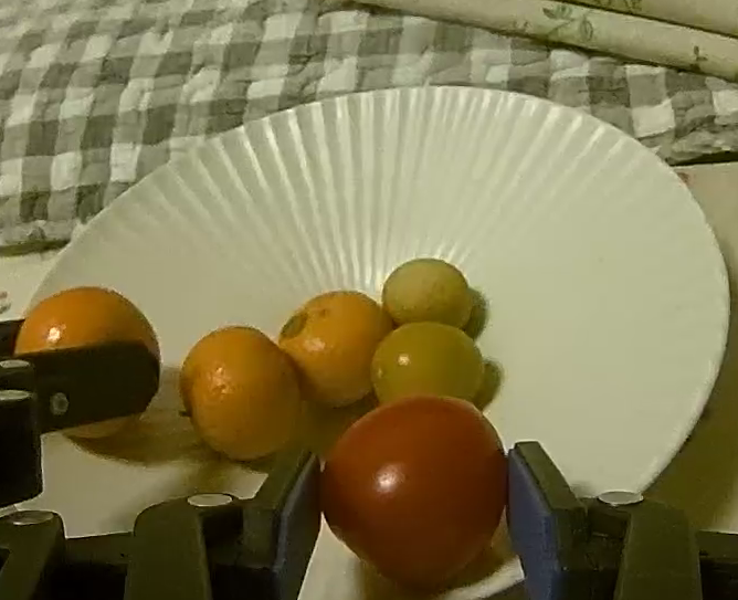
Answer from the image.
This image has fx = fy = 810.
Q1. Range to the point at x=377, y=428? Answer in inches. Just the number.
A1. 5.5

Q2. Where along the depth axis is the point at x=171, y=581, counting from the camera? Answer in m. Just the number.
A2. 0.079

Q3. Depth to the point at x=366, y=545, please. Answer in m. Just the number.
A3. 0.136

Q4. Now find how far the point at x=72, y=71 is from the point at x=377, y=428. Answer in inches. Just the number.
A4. 11.4

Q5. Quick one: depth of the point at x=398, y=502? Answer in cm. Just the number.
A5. 13.2

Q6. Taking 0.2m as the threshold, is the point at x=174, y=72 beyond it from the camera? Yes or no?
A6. yes

